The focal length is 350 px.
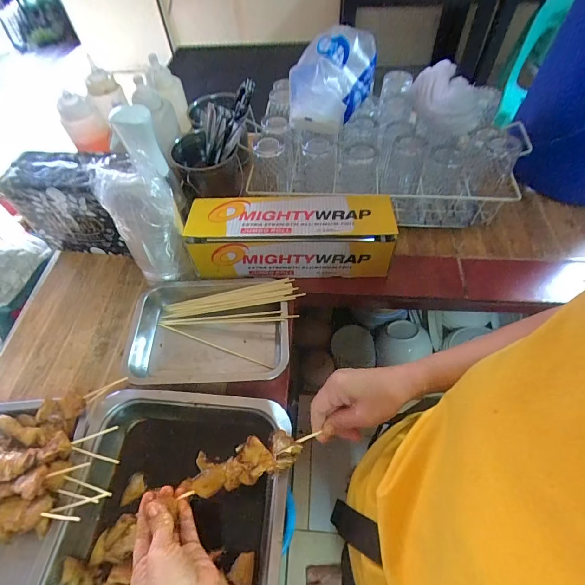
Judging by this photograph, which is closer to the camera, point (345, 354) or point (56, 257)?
point (56, 257)

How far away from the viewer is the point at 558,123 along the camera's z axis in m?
0.683

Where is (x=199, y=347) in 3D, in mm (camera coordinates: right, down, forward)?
(-158, 93, 593)

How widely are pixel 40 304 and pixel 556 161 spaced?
1059 millimetres

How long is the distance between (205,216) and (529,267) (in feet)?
1.971

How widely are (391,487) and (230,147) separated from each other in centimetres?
69.3

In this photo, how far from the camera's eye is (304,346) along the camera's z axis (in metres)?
1.209

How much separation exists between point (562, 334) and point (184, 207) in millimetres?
593

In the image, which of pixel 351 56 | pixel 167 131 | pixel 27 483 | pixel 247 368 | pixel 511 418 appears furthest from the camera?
pixel 167 131

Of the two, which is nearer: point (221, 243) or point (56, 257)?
point (221, 243)

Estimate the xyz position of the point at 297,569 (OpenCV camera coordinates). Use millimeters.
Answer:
(16, 836, 1049)

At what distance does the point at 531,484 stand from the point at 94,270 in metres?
0.748

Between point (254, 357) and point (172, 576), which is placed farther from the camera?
point (254, 357)

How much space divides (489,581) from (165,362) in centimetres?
51.1

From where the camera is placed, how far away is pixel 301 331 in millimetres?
1225

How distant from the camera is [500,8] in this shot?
75.25 inches

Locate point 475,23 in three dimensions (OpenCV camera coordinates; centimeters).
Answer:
(101.9, -150.1, 193.9)

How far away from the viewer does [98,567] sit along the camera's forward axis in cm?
42.1

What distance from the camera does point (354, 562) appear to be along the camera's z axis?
1.190 ft

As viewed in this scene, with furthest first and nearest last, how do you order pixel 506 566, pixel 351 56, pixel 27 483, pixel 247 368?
pixel 351 56
pixel 247 368
pixel 27 483
pixel 506 566

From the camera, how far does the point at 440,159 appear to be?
64.5 cm

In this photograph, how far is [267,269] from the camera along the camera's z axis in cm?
65.0

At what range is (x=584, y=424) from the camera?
18.7 centimetres
